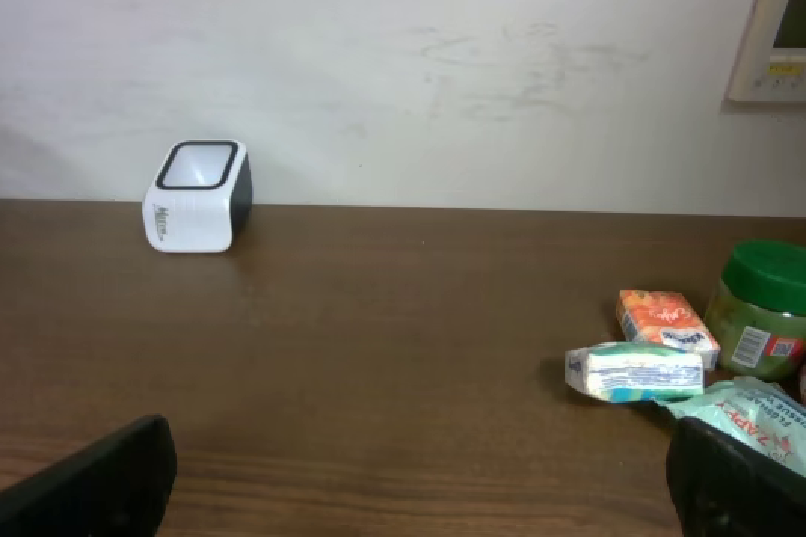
Looking at the image, how far left or right of the fingertips is the green-lidded jar?
(a) 24 cm left
(b) 24 cm right
b
Would you say the green packet at (x=743, y=406) is left or right of the gripper?
(a) right
(b) left
a
How far ahead along the tool axis is the green-lidded jar from the TCP?
(a) 21 cm
(b) 31 cm
a
